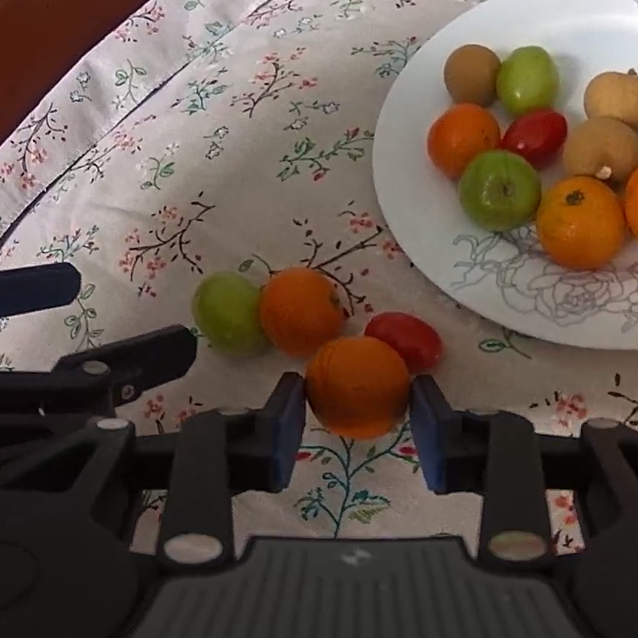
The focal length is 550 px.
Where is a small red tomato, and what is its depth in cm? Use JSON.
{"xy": [417, 342], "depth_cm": 17.8}
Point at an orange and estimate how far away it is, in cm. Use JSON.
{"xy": [577, 218], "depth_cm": 17.0}
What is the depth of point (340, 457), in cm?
17.8
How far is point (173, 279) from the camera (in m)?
0.248
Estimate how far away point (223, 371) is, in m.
0.212
